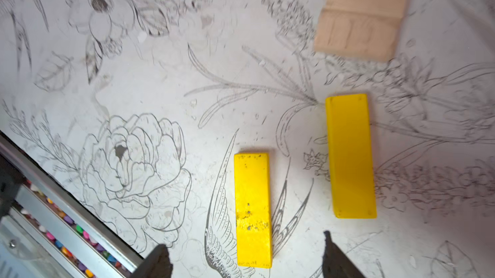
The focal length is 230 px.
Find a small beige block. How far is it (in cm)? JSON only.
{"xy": [362, 14], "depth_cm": 17.8}
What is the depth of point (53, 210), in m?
0.26
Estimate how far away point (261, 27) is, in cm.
20.9
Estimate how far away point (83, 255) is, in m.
0.25
